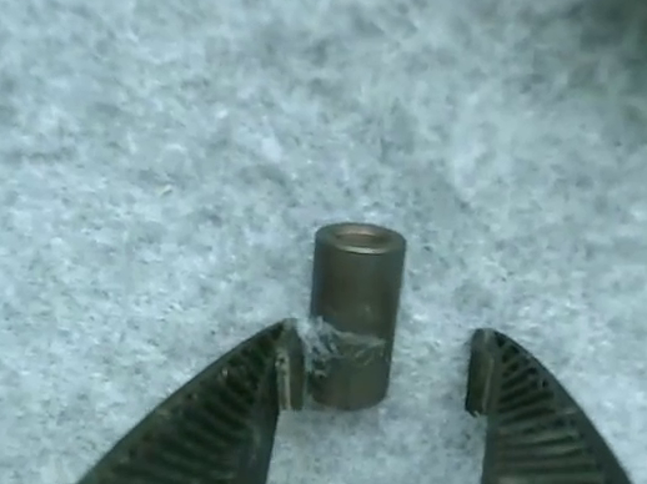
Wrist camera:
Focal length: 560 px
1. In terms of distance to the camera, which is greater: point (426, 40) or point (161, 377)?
point (161, 377)
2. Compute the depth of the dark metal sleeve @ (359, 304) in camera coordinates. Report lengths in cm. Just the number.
10.1
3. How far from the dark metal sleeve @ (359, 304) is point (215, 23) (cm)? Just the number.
6.1
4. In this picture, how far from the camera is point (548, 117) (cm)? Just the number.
10.4
